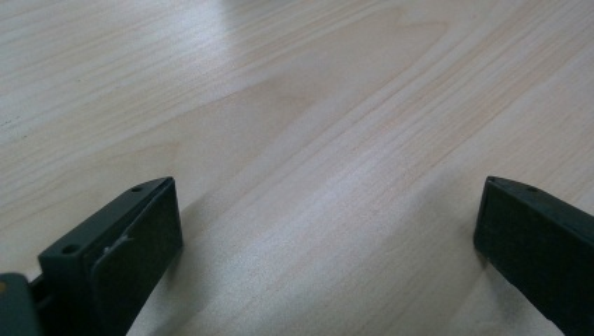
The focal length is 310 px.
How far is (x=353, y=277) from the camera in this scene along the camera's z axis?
0.09 meters

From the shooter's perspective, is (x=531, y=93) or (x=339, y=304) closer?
(x=339, y=304)

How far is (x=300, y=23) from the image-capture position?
0.471 feet

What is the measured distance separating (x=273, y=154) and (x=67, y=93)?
0.09m

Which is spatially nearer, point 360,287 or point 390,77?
point 360,287

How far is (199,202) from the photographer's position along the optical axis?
104mm

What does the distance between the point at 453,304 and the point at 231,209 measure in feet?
0.24

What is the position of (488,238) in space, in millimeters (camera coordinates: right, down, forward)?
(52, 19, 82)

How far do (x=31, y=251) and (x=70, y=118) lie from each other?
0.05 meters

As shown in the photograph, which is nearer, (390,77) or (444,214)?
(444,214)

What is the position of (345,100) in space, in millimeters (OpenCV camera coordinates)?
(19, -28, 123)

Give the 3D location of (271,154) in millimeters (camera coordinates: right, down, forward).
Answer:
(-10, -5, 112)

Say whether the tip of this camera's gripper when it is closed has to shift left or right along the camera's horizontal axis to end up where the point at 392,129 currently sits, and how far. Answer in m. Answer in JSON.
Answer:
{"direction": "right", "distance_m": 0.027}

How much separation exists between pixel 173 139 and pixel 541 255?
0.12 metres

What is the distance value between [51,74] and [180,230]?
0.325 ft

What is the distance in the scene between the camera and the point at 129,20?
0.14 m

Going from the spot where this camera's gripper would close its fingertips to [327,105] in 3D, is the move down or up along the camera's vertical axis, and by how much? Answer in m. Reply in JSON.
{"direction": "up", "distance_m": 0.033}

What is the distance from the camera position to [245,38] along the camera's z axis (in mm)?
139

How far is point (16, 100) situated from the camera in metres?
0.12

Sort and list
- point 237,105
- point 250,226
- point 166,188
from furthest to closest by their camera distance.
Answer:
point 237,105, point 250,226, point 166,188

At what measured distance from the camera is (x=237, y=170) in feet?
0.36

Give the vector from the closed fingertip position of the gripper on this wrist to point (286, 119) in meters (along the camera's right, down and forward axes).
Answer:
(-0.014, -0.026, 0.006)

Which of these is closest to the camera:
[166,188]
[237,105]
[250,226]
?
[166,188]

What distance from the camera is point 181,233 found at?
0.311ft

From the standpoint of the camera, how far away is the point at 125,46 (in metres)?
0.14

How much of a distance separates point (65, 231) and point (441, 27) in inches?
6.89

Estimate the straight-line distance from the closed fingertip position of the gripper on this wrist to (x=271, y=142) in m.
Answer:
0.03
